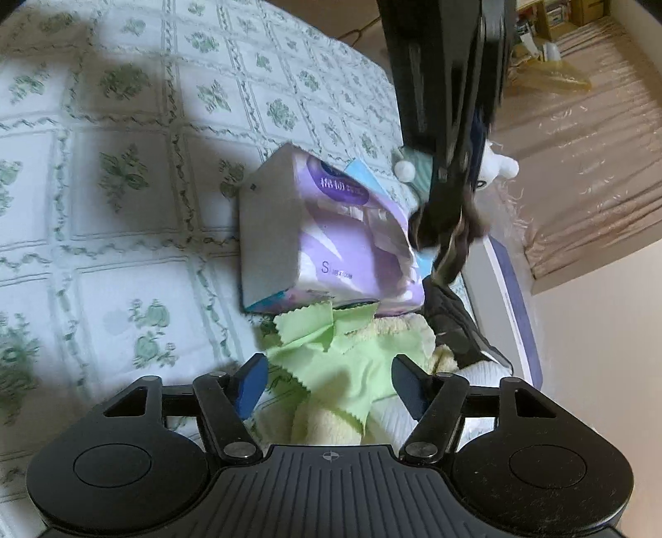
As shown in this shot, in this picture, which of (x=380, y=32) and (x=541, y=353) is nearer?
(x=541, y=353)

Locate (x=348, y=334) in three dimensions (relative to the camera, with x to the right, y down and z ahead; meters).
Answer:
(0.013, 0.034, 0.218)

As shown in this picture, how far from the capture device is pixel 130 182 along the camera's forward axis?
157mm

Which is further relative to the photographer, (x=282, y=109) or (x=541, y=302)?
(x=541, y=302)

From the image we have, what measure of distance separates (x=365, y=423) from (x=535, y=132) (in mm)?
2181

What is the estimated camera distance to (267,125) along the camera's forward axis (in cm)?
27.1

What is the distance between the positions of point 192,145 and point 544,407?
0.838 feet

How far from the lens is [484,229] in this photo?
0.161 metres

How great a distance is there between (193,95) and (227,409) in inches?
10.15

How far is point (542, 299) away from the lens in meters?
1.097

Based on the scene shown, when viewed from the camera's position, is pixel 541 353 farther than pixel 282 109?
Yes

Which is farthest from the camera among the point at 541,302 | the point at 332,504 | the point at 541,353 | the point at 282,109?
the point at 541,302

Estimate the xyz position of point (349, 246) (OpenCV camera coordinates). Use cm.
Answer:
(1.1, -2.2, 17.8)

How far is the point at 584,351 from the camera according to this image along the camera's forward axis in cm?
97.2

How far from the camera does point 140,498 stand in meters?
0.039

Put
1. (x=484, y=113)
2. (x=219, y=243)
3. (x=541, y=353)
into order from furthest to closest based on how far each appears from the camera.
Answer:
(x=541, y=353) → (x=219, y=243) → (x=484, y=113)

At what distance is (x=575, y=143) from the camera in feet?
4.448

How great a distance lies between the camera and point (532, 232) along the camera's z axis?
1684mm

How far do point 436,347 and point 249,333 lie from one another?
15.3 cm

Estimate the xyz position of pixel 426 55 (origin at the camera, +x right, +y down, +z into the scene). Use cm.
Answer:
(2.7, -6.5, 6.6)

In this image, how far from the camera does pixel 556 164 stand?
1.476 m

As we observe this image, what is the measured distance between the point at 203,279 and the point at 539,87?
6.377ft

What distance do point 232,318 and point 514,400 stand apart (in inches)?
6.19
